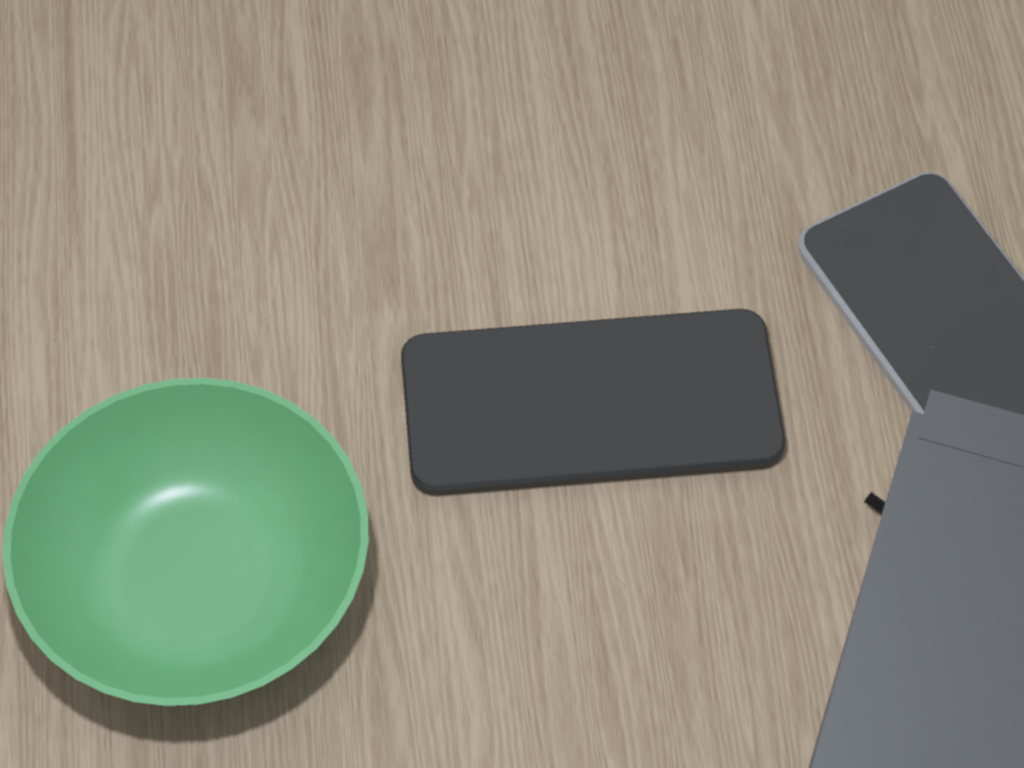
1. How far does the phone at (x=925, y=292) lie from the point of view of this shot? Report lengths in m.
1.069 m.
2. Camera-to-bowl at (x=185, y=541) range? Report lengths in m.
1.013 m.
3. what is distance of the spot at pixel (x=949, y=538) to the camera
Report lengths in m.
0.695 m.
